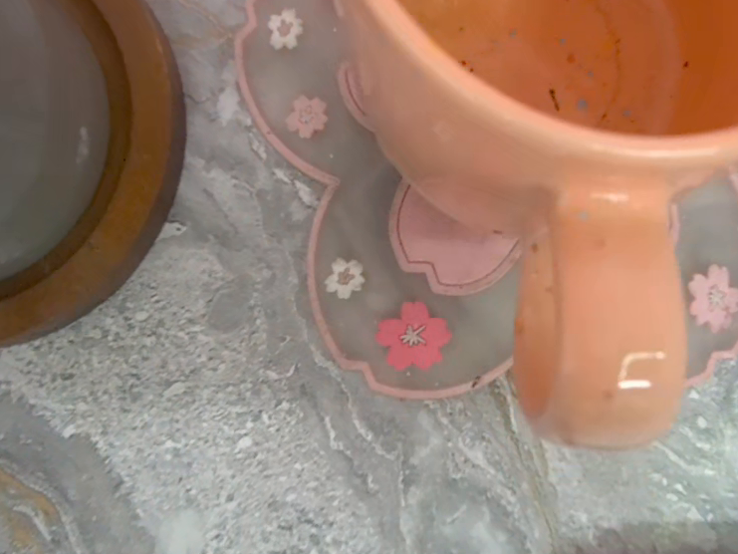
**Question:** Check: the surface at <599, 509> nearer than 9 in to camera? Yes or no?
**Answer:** Yes.

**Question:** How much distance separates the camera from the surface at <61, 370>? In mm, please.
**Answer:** 183

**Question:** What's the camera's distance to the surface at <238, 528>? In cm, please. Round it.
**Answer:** 18

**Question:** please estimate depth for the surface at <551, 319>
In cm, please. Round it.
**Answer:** 9

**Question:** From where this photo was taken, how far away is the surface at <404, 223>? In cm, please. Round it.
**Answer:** 18

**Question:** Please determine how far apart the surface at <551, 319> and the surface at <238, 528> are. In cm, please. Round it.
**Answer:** 12

